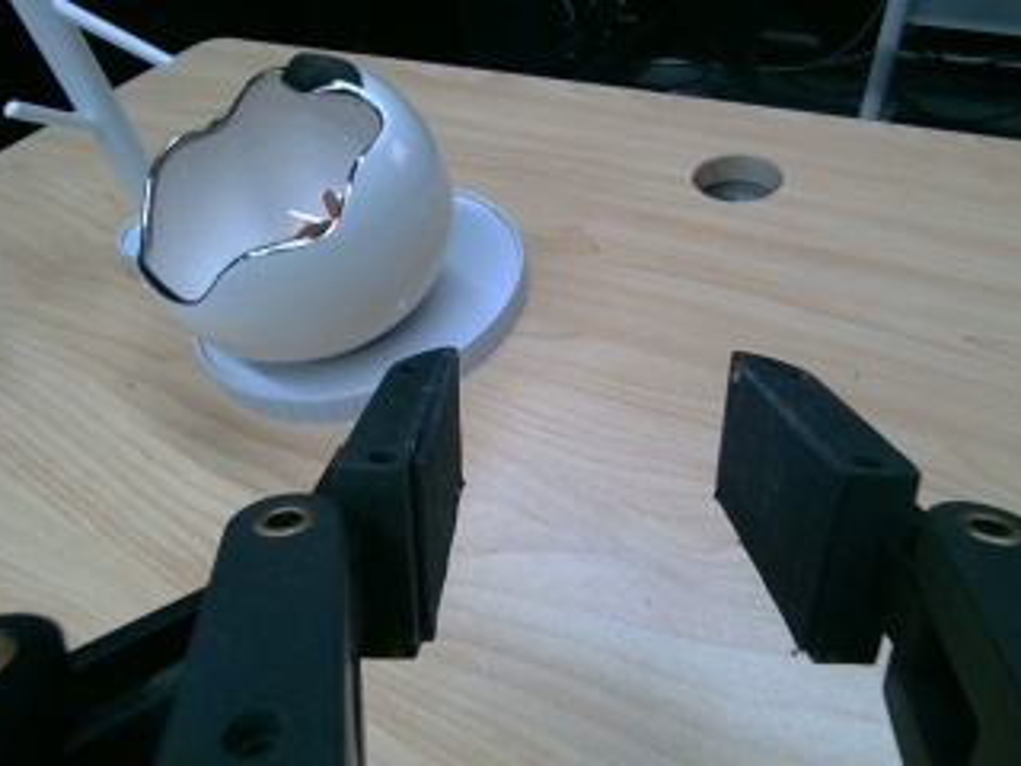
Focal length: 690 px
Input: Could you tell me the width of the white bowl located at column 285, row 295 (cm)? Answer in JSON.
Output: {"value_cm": 11.8}
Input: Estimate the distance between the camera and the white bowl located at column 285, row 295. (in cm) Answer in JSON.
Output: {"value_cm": 24.9}
